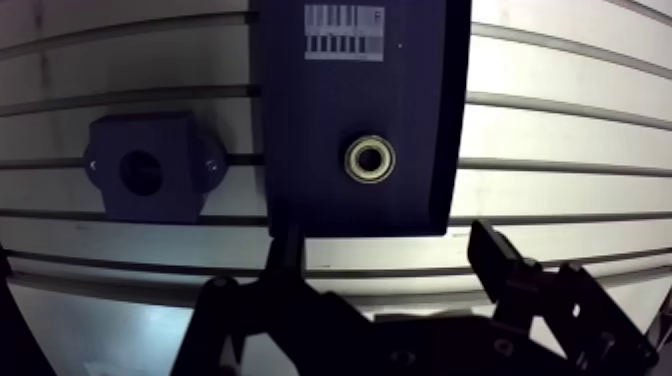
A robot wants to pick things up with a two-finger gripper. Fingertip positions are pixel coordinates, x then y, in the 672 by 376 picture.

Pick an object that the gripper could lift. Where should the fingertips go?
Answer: [[331, 172], [405, 140]]

